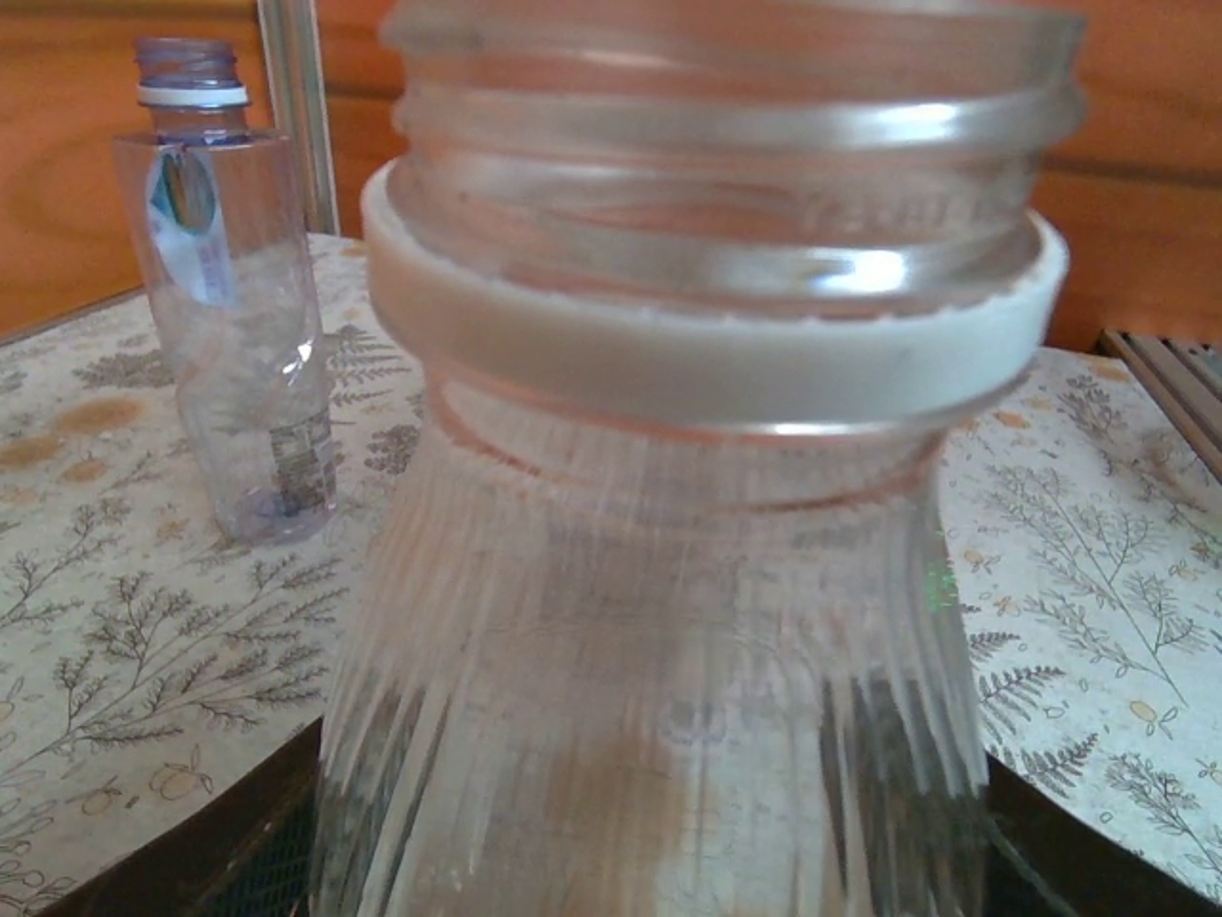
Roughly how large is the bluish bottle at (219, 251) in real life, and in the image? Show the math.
True size ≈ 17.9 cm
Edge pixels: (187, 40), (265, 540)
Size in pixels = √((265 − 187)² + (540 − 40)²) = 506 px
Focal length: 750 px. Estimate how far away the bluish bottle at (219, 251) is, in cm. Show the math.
Depth = focal length × true size ÷ size in pixels = 750 × 17.9 ÷ 506 = 26.5 cm
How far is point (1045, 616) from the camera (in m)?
0.300
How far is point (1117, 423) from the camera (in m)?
0.462
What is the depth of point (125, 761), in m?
0.217
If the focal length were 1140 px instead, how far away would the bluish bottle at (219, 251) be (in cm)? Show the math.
Depth = focal length × true size ÷ size in pixels = 1140 × 17.9 ÷ 506 = 40.3 cm
